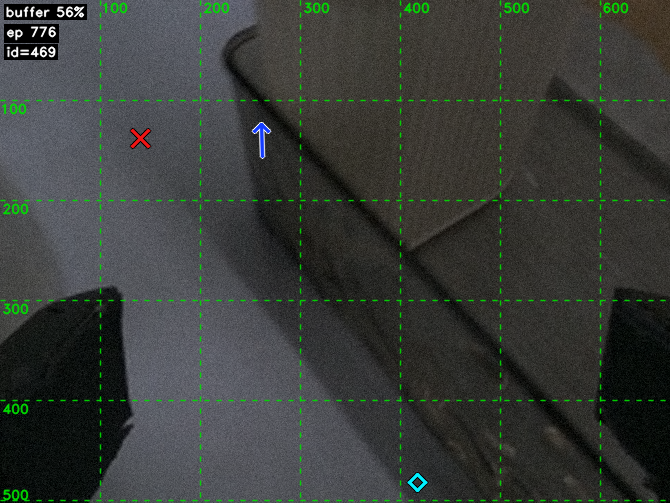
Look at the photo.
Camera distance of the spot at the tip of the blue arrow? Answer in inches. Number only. 6.9
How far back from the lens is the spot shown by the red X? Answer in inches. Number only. 10.1
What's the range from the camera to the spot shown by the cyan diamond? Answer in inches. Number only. 7.3
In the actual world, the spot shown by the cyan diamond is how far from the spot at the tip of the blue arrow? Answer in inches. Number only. 4.6
